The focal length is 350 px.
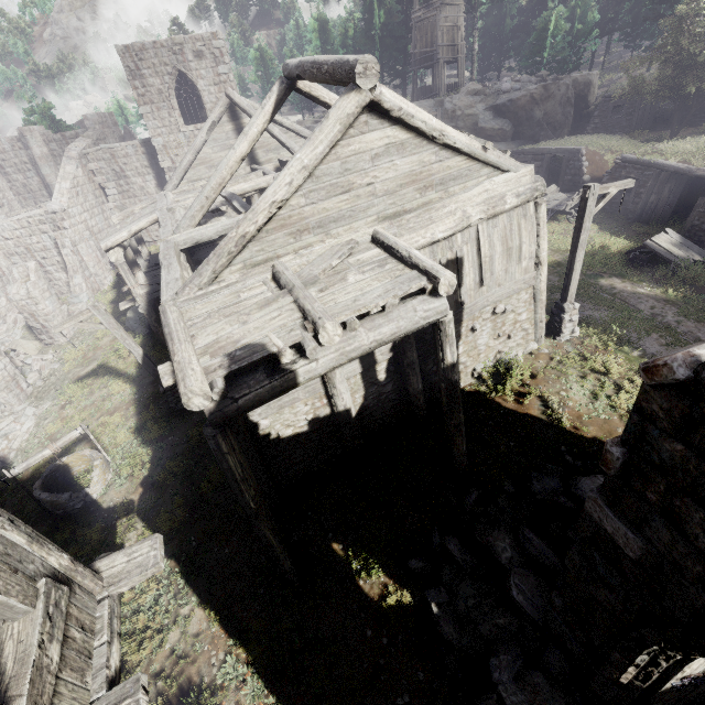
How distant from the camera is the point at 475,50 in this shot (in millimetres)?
36469

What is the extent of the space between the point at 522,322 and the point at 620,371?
3.13 metres

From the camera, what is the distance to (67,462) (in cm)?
1216

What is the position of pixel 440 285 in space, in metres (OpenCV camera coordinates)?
(1.52, -1.16, 6.14)

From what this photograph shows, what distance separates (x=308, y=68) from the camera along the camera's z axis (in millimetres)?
7453

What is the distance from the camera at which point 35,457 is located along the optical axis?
10.7m

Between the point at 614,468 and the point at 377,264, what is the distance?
4923mm

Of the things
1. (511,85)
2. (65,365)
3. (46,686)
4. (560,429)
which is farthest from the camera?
(511,85)

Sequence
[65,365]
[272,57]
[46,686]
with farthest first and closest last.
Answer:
1. [272,57]
2. [65,365]
3. [46,686]

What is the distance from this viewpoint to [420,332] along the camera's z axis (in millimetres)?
9336

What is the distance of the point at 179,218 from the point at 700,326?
17914 mm

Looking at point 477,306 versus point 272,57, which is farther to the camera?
point 272,57

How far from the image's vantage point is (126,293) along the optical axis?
21922 millimetres

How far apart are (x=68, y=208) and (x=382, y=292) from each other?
24678 mm

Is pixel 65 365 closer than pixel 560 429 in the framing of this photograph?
No

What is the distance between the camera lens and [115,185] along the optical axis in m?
24.8

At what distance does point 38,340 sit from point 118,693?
898 inches

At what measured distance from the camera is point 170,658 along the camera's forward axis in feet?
25.4

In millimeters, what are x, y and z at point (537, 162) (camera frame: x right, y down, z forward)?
(11974, -12331, 22875)

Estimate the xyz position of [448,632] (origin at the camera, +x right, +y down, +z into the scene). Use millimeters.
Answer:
(1806, 5253, 6605)

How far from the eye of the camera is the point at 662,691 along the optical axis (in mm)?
4195

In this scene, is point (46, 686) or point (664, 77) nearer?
point (46, 686)

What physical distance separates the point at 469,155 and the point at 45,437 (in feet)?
59.2
